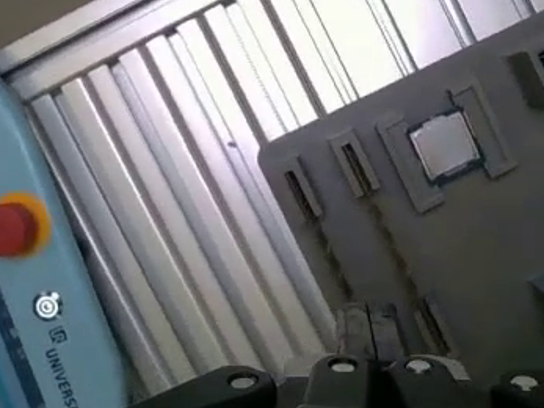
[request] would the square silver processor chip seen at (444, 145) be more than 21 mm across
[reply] yes
